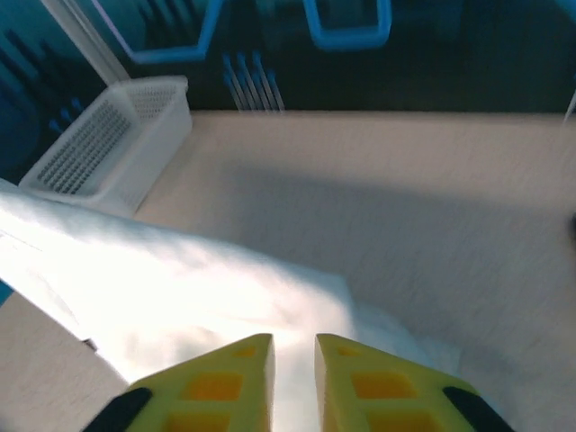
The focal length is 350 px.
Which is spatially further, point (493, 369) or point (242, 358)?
point (493, 369)

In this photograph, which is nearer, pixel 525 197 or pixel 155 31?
pixel 525 197

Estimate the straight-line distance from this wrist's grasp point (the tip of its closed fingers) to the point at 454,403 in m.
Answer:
0.044

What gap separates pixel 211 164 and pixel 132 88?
31.0 centimetres

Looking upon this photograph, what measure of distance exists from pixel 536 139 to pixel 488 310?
294mm

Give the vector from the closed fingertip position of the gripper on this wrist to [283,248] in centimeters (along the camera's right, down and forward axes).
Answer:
(-1.1, 1.1, 45.7)

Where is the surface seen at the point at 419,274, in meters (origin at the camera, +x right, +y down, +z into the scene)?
(0.171, 0.072, 0.460)

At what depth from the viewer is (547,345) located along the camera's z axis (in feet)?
1.224

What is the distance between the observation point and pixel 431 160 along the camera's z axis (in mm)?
563

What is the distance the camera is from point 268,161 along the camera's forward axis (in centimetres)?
67.9

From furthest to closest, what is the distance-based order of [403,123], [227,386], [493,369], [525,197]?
1. [403,123]
2. [525,197]
3. [493,369]
4. [227,386]

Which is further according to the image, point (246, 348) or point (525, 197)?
point (525, 197)

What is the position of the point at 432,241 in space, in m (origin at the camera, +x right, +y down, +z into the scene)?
(0.196, 0.030, 0.482)

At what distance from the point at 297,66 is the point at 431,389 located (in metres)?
0.669

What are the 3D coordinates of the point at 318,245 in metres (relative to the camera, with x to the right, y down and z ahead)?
(0.044, 0.039, 0.534)

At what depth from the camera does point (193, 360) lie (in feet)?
0.246

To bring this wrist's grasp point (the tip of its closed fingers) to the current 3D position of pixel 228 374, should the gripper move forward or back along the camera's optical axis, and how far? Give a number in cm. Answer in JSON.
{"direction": "back", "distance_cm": 2.2}

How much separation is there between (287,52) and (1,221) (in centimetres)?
55.4

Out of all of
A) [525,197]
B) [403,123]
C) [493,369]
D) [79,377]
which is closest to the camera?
[493,369]

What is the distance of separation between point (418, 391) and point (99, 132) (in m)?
0.938

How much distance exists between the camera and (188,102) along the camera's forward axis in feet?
2.814

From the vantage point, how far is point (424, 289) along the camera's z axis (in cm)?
44.7

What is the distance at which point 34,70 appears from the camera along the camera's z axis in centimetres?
72.5

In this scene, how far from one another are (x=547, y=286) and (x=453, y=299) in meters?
0.105

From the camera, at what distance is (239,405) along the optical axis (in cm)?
5.9

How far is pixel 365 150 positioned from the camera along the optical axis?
2.034 ft

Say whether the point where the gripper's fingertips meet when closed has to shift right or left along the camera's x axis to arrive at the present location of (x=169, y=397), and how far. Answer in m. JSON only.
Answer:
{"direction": "left", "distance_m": 0.023}
